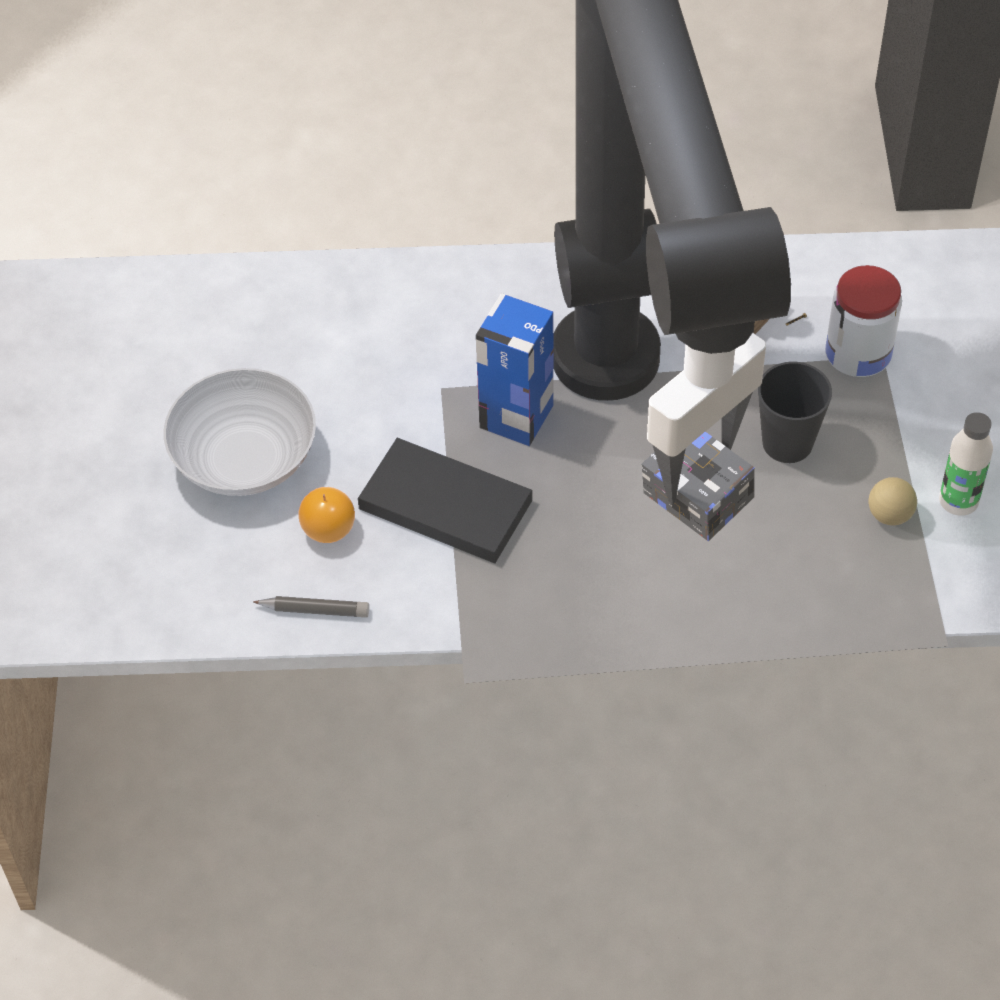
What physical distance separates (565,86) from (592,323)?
1.359 m

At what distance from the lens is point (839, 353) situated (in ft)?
9.251

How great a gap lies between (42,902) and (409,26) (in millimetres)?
1769

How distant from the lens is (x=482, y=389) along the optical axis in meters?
2.743

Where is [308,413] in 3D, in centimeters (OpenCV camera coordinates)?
(-23.1, -10.4, 276.6)

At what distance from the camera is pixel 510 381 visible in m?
2.704

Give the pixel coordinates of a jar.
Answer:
(863, 321)

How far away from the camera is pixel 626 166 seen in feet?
8.344

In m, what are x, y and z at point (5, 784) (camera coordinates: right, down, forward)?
(-0.640, 0.368, 2.966)

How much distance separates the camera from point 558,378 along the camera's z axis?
285.4 cm

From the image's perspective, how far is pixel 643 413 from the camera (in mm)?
2819

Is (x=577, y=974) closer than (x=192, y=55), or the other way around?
(x=577, y=974)

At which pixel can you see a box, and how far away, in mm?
(515,369), 2681 mm

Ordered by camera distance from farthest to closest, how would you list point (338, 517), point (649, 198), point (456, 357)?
1. point (649, 198)
2. point (456, 357)
3. point (338, 517)

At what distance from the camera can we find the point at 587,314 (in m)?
2.749

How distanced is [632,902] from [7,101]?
6.102ft

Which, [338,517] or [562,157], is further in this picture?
[562,157]

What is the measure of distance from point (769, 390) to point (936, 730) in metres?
0.751

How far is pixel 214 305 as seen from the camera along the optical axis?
293.3 cm
